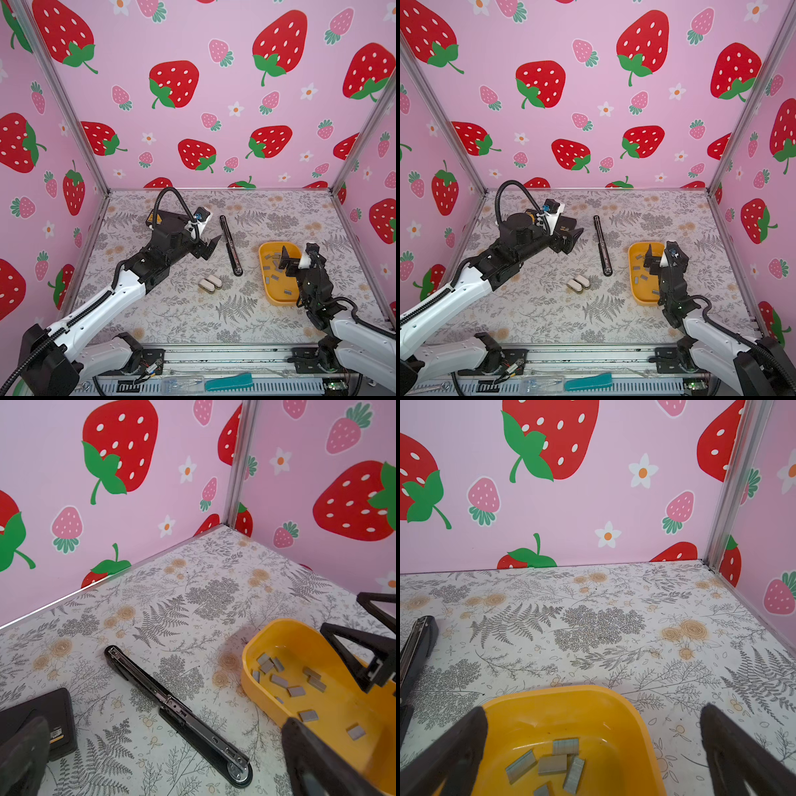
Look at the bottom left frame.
What distance is the tray @ (331, 721) from the robot's fingertips in cm? No need to be exact.
41 centimetres
Tell me whether the jaws would still fall short of the dozen staples @ (278, 680) once pushed 17 centimetres along their axis. (Y/N)
Y
Where is the dozen staples @ (278, 680) left-right relative to the gripper fingers, and how far in cm? No need to be exact.
Right: 20 centimetres
